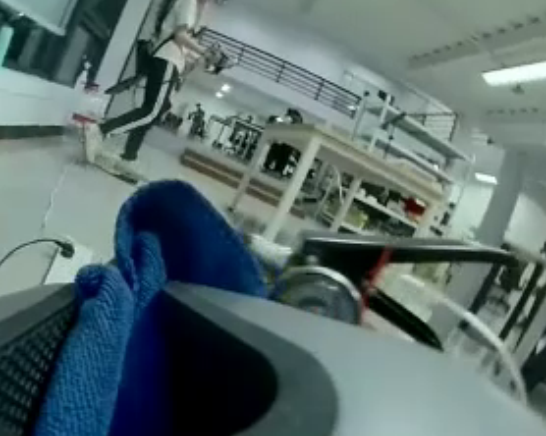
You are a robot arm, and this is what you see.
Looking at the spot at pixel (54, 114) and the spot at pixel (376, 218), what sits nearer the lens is the spot at pixel (54, 114).
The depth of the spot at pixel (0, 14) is 2.9 ft.
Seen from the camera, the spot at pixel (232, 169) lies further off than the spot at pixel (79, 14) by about 6.7 ft.
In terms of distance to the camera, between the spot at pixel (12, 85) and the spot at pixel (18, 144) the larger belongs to the spot at pixel (18, 144).
